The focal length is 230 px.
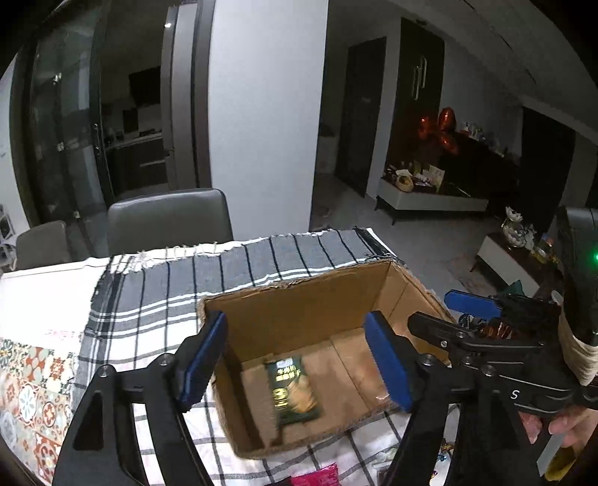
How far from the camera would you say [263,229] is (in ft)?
4.808

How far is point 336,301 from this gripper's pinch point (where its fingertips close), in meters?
0.158

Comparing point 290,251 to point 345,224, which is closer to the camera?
point 290,251

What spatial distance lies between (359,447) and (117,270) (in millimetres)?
597

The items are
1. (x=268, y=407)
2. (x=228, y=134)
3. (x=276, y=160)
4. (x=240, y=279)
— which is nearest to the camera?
(x=268, y=407)

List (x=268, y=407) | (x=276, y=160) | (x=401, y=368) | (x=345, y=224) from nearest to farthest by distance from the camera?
(x=401, y=368) → (x=268, y=407) → (x=276, y=160) → (x=345, y=224)

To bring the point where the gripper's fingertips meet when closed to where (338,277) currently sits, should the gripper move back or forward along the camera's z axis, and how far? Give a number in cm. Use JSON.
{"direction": "forward", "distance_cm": 12.2}

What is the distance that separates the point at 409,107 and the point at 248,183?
1.926m

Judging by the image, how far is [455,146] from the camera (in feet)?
6.156

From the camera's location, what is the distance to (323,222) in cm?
178.4

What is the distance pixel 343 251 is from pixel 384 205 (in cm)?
213.2

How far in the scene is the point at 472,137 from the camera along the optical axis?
204.9 cm

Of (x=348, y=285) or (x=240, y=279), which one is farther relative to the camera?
(x=240, y=279)

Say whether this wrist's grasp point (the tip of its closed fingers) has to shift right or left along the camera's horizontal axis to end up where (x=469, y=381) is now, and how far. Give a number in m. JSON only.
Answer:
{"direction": "right", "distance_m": 0.061}

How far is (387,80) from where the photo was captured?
1.804 meters

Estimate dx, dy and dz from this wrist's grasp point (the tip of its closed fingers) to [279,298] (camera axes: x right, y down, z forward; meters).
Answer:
(-0.018, 0.012, 0.106)

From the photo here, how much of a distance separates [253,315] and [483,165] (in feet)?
11.907

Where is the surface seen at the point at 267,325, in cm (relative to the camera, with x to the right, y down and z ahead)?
(-3.4, 8.3, 25.8)

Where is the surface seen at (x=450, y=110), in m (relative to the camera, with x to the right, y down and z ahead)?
(1.790, -1.672, 1.819)

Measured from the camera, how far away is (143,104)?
228.5 cm

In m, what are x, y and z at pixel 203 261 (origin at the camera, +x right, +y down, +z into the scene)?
(-0.206, 0.017, 0.484)

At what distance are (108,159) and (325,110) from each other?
3281mm

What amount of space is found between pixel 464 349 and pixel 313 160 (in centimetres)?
131.7

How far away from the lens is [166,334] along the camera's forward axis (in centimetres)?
32.7

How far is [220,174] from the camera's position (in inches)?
46.14

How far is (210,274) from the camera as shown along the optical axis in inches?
17.87

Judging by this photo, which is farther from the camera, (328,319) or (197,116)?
(197,116)
